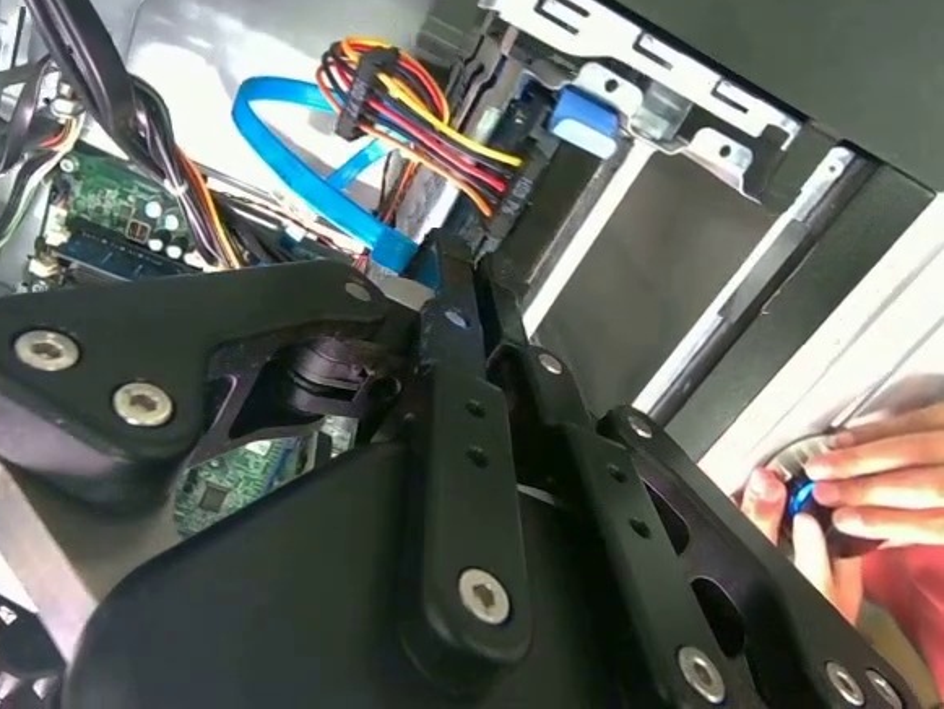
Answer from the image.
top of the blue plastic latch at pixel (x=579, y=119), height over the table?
It reaches 16.4cm.
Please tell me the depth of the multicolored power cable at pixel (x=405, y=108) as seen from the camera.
It's roughly 16.7cm from the lens.
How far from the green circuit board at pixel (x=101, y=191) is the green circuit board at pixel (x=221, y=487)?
I'd say 19.5cm.
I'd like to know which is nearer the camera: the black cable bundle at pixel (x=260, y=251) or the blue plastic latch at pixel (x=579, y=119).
The blue plastic latch is in front.
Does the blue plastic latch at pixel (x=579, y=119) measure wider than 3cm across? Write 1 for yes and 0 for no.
0
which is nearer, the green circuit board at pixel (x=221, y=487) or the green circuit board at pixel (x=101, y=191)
The green circuit board at pixel (x=101, y=191) sits closer.
